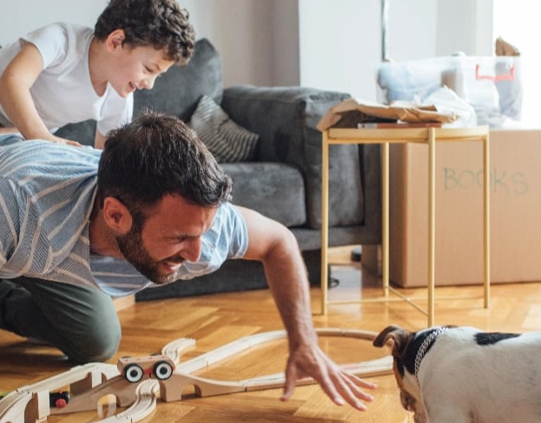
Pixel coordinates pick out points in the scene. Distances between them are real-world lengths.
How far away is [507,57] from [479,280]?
2.25 ft

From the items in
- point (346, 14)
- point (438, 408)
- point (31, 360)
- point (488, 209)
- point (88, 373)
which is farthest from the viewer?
point (346, 14)

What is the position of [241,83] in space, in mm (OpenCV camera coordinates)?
(-113, -503, 3782)

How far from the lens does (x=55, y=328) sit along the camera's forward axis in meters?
2.05

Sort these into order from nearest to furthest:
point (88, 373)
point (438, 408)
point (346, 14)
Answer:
point (438, 408)
point (88, 373)
point (346, 14)

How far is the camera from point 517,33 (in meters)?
3.92

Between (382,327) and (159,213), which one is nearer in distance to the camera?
(159,213)

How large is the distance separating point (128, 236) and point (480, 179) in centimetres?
173

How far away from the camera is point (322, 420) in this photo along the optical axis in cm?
164

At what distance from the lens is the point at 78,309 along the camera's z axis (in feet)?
6.58

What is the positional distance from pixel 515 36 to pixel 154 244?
295cm

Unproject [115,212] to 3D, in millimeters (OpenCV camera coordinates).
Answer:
(-211, 2, 1299)

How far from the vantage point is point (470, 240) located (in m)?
2.86

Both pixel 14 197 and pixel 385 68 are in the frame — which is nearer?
pixel 14 197

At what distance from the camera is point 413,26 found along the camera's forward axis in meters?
3.73

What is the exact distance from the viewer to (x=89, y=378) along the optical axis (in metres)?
1.80

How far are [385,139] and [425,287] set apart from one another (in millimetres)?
685

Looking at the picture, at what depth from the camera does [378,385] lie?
1.84 metres

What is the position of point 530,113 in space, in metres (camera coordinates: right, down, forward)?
(1.06, -0.40, 3.96)

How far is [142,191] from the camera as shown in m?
1.27

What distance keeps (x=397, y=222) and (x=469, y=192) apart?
230 mm

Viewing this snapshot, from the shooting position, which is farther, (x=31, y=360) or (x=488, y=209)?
(x=488, y=209)

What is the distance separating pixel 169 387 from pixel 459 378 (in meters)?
0.67
